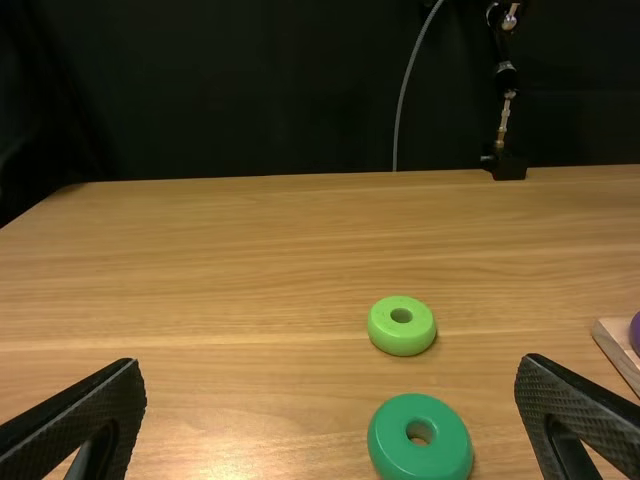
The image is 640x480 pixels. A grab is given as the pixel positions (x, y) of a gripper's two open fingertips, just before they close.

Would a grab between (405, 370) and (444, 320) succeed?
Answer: No

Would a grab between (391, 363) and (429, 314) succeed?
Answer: Yes

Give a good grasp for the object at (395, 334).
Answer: [[355, 325], [448, 337]]

